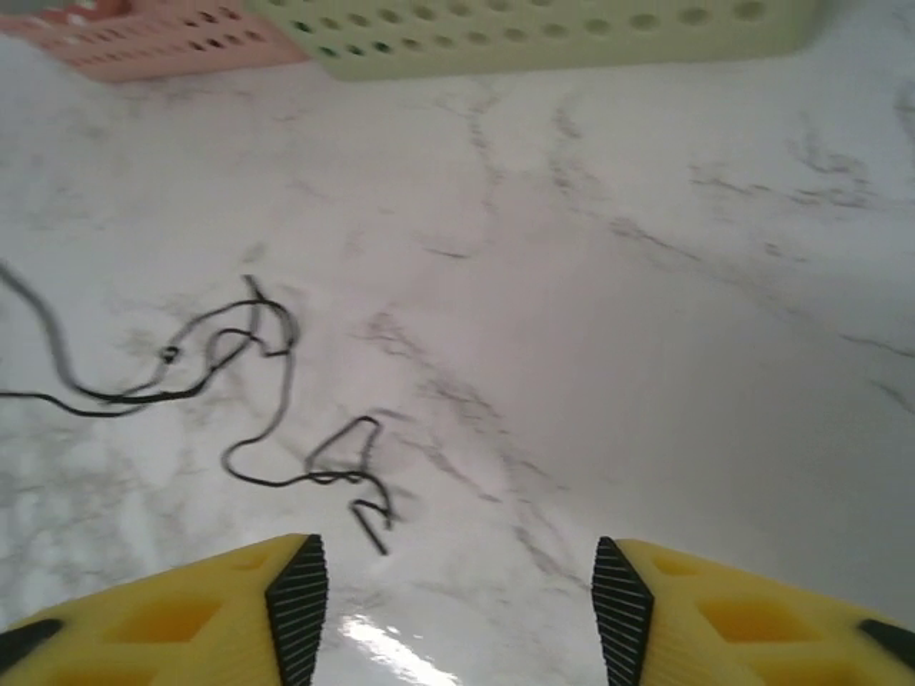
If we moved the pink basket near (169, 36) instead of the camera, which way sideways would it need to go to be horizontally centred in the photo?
Right.

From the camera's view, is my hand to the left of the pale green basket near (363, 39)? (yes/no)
No.

